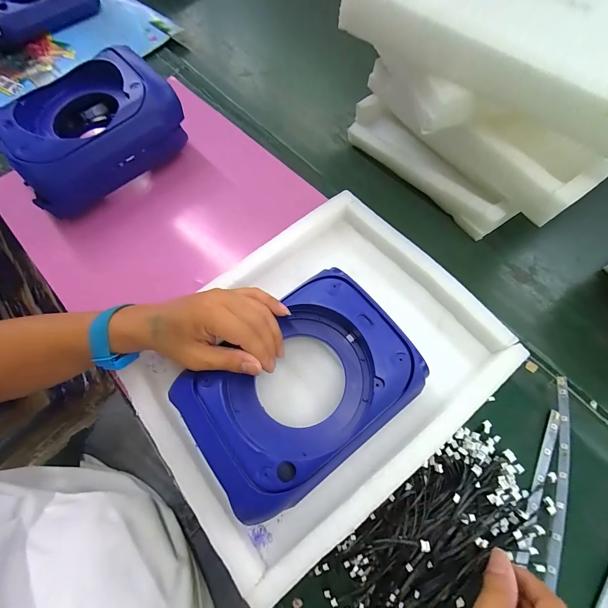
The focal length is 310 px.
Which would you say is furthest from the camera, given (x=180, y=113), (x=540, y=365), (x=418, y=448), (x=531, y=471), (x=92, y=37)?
(x=92, y=37)

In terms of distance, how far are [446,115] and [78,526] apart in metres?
0.587

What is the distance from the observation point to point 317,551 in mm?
272

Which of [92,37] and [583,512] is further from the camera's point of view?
[92,37]

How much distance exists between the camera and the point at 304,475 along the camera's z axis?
27.5 cm

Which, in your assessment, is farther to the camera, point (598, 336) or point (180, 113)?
point (180, 113)

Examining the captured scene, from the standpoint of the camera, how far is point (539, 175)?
34.0cm

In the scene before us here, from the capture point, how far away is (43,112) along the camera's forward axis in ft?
1.467

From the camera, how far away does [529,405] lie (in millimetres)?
350

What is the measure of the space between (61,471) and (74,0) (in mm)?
990

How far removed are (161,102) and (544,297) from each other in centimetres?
58.6

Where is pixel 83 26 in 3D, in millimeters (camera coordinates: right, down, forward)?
(-506, -635, 704)

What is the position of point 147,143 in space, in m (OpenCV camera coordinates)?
(-0.221, -0.228, 0.437)

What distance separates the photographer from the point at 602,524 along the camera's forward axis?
313mm

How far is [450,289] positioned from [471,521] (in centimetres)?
22.9

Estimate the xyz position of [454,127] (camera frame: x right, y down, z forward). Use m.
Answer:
(0.185, -0.217, 0.377)

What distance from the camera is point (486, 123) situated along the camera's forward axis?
0.378 m

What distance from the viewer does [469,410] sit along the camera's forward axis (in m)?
0.310

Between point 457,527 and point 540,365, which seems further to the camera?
point 540,365

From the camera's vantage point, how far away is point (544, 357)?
0.373m

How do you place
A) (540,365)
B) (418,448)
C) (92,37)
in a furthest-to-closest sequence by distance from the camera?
(92,37), (540,365), (418,448)

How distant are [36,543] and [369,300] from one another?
1.315 ft

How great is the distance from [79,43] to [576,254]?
1.063 m
